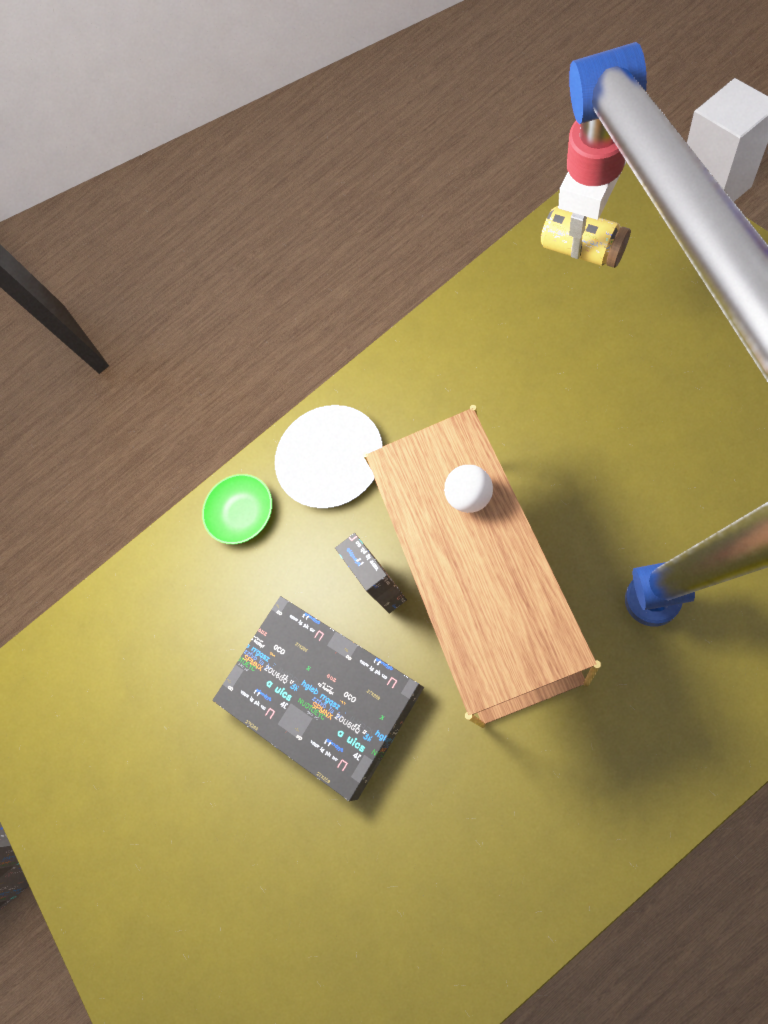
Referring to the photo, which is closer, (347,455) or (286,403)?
(347,455)

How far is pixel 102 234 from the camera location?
9.545ft

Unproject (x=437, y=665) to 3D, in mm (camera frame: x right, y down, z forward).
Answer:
(89, 256, 1161)

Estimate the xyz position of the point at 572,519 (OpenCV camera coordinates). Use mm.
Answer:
(324, 13, 1195)

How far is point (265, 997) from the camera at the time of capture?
105.0 centimetres

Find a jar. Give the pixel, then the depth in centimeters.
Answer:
[594,238], 101.2 centimeters

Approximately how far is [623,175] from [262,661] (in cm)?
118.5

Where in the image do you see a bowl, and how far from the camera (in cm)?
(237, 509), 133.6 cm

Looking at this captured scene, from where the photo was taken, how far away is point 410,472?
1.033m

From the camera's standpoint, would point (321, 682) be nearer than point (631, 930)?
Yes

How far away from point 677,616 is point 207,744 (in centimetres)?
81.1

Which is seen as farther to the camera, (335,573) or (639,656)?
(335,573)

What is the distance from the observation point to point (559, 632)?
912mm

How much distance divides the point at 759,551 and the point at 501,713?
0.629m

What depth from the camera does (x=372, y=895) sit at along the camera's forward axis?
3.496ft

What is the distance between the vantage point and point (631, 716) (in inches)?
42.24

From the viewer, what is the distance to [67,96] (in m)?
2.716

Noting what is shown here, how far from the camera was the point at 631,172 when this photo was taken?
1408mm

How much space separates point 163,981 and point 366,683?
1.829 feet
